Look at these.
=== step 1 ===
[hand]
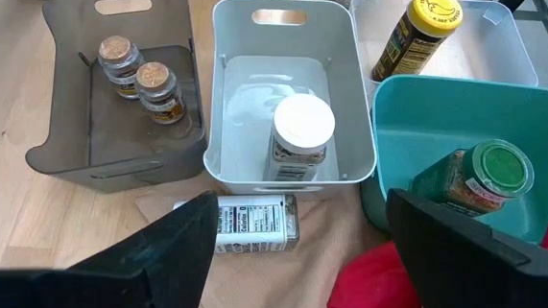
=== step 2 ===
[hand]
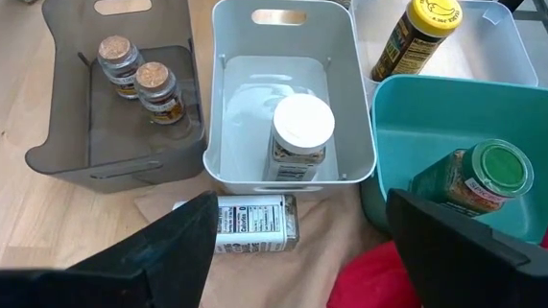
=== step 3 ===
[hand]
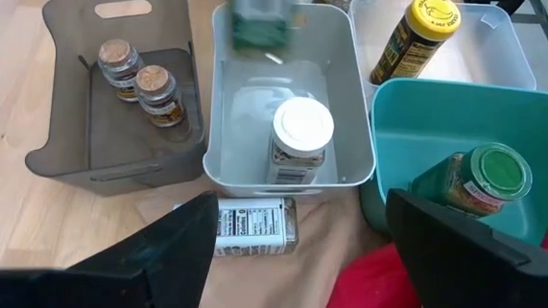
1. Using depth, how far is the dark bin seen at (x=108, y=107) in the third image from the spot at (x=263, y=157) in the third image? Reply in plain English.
The Euclidean distance from the dark bin seen at (x=108, y=107) in the third image to the spot at (x=263, y=157) in the third image measures 18.5 centimetres.
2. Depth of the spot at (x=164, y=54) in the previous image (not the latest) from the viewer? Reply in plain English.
The depth of the spot at (x=164, y=54) in the previous image (not the latest) is 38.1 centimetres.
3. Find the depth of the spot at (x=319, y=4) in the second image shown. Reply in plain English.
The camera sees the spot at (x=319, y=4) in the second image shown at a depth of 32.1 centimetres.
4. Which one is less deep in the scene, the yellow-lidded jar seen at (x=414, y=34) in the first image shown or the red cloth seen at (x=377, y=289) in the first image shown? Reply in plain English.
The yellow-lidded jar seen at (x=414, y=34) in the first image shown and the red cloth seen at (x=377, y=289) in the first image shown differ in depth, and the closer of them is the red cloth.
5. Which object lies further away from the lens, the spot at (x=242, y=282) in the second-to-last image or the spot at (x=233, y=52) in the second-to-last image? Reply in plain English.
Between the spot at (x=242, y=282) in the second-to-last image and the spot at (x=233, y=52) in the second-to-last image, the one lying at greater depth is the spot at (x=233, y=52) in the second-to-last image.
